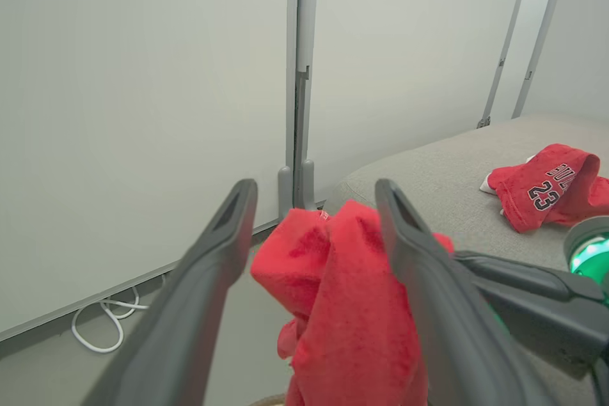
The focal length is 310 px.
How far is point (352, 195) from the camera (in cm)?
57.1
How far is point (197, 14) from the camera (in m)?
0.569
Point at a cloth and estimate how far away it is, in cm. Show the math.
Pixel: (551, 189)
Opposite edges: (554, 144), (565, 225)
Apparent span = √((565 - 554)² + (225 - 144)²) = 82 px
True span ≈ 11.4 cm
Depth = focal length · true span / apparent span = 310 · 11.4 / 82 = 43.1 cm
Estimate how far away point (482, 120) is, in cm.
155.1
